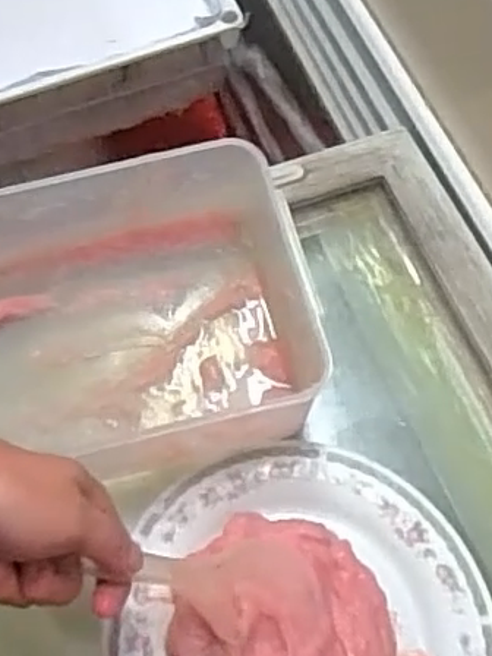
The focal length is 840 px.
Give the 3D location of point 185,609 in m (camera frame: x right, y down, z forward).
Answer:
(-0.040, 0.173, 0.553)

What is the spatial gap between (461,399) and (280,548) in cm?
21.1

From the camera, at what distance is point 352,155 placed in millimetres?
752

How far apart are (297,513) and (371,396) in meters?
0.11

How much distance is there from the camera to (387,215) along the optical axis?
0.74 m

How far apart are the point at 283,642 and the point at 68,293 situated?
31.0 centimetres

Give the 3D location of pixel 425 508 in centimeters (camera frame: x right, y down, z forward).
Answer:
(12.2, 12.2, 62.5)

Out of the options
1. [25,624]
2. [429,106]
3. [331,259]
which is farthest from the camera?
[429,106]

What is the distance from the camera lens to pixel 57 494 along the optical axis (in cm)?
44.4

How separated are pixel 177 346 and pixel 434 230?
0.794 feet

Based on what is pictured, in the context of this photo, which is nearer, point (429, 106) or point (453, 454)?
point (453, 454)

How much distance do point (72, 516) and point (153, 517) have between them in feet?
0.59

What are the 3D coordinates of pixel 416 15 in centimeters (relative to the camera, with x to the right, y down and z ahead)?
(19.3, -35.4, 93.5)

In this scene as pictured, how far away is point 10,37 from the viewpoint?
100.1 centimetres

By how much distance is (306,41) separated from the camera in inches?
34.91

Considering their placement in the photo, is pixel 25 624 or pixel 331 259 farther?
pixel 331 259

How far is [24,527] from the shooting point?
1.416ft

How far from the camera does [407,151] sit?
2.482ft

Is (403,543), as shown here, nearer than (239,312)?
Yes

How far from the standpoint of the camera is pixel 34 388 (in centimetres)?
66.2

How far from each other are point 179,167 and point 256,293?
4.96 inches

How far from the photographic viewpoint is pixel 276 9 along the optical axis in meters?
0.90

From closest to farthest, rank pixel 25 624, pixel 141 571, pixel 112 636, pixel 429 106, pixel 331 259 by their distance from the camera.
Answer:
pixel 141 571 → pixel 112 636 → pixel 25 624 → pixel 331 259 → pixel 429 106
